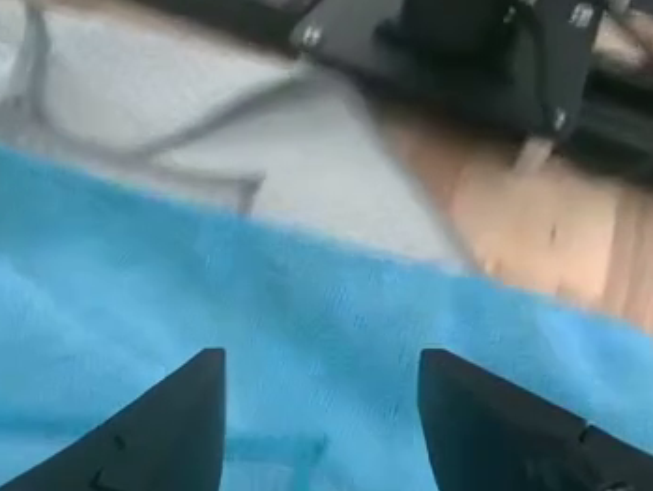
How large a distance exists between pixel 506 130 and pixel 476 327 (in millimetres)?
109

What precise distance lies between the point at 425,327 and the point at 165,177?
0.106 meters

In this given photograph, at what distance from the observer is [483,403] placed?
83 millimetres

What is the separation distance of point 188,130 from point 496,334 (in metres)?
0.137

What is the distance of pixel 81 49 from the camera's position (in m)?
0.247

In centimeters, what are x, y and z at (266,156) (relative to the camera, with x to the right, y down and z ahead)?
(-2.4, -3.4, 23.6)

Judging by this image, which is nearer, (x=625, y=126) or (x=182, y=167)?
(x=182, y=167)

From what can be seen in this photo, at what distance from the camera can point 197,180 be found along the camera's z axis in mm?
219

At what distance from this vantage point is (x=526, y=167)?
267 mm

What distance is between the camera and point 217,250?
7.47 inches

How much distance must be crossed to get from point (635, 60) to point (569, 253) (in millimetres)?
136

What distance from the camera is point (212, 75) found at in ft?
0.856

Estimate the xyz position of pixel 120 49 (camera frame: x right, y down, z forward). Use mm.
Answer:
(-89, -84, 257)

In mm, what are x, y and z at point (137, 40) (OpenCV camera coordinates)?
(-84, -91, 265)

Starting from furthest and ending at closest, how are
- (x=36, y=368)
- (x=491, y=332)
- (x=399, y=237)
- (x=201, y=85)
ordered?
(x=201, y=85)
(x=399, y=237)
(x=491, y=332)
(x=36, y=368)

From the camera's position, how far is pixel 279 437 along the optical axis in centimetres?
15.6

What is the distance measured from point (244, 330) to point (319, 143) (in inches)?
3.87

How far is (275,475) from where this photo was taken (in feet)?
0.489

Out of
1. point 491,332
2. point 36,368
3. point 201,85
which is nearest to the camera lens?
point 36,368

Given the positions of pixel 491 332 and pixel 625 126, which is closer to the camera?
pixel 491 332

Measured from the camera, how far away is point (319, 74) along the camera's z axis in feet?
0.891

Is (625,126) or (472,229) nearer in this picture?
(472,229)

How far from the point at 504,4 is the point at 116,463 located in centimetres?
24.2
